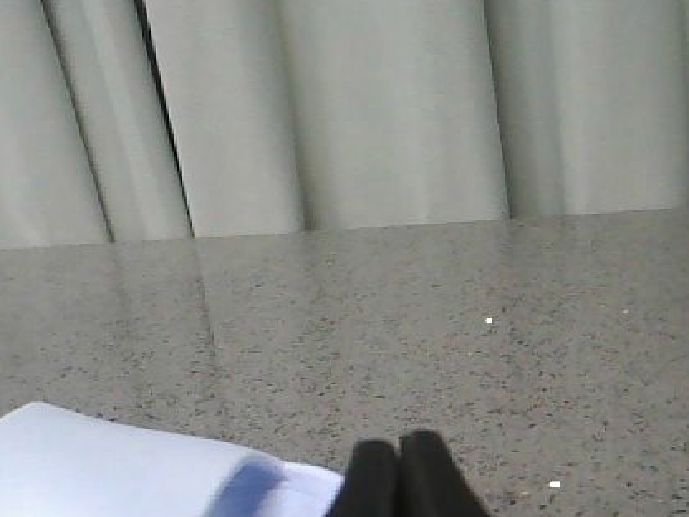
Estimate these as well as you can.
Of point <130, 100> and point <131, 420>, which sits deeper in the scene?
=> point <130, 100>
Of point <655, 100> and point <20, 456>, which sits deeper in the scene?
=> point <655, 100>
Of point <282, 126> and point <673, 305>, which sits deeper in the scene?
=> point <282, 126>
From where this photo was taken, how far away is point <403, 103>?
=> roughly 24.3 in
Distance, point <655, 100> to point <673, 305>?
=> roughly 8.3 in
What's the distance between point <131, 420> and point <403, 103>?
=> roughly 13.2 in
